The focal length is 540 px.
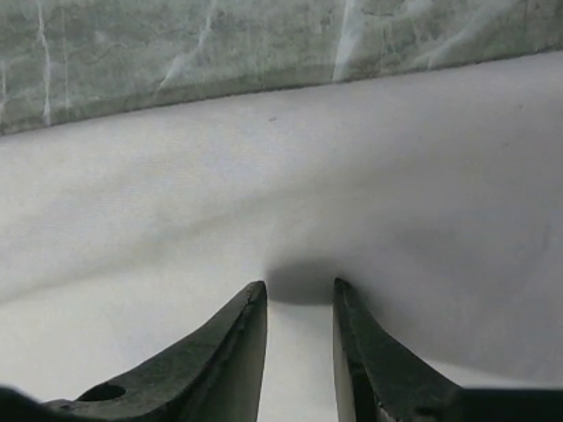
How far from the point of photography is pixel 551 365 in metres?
0.137

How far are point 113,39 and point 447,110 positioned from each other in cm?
8.3

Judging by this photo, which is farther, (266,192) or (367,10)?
(266,192)

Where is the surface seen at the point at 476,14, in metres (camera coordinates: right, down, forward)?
(0.040, -0.040, 0.108)

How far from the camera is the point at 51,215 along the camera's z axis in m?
0.162

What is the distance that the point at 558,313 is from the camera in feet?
0.426

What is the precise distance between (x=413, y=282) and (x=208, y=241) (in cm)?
5.7

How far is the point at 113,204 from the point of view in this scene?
154 millimetres

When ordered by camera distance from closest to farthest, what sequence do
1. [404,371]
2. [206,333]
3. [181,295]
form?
[404,371] → [206,333] → [181,295]

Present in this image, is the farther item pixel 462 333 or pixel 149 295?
pixel 149 295

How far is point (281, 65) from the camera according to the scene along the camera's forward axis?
12.6 centimetres

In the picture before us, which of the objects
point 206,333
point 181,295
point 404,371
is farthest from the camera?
point 181,295

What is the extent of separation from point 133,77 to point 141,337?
84 millimetres

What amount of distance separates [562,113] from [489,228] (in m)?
0.030

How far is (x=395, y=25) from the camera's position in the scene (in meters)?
0.114

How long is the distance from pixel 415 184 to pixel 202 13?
0.064m

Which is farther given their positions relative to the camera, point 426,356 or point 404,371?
point 426,356

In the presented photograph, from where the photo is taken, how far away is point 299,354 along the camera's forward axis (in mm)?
164

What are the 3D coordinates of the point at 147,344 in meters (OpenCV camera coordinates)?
(-0.044, 0.044, 0.178)

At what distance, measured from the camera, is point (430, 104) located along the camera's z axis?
0.385ft

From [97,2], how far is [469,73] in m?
0.090

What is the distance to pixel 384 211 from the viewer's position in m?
0.131

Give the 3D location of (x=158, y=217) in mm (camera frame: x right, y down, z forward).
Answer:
(-34, 2, 151)
